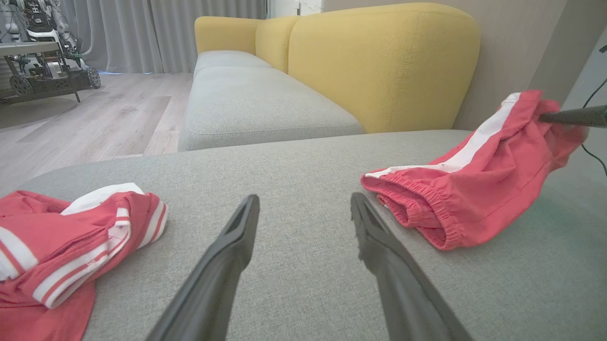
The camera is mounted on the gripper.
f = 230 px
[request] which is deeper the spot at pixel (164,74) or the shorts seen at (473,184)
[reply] That's the spot at pixel (164,74).
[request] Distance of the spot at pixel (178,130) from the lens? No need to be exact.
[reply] About 1467 millimeters.
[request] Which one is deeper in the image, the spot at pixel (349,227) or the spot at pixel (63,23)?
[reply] The spot at pixel (63,23) is further.
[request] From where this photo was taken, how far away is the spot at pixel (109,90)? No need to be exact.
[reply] 2233 millimeters from the camera.
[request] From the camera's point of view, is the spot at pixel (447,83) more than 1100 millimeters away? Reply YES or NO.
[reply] NO
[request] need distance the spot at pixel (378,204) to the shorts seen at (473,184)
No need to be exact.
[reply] Straight line: 109 millimeters.
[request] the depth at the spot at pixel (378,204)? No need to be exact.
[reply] Estimated at 298 millimeters.
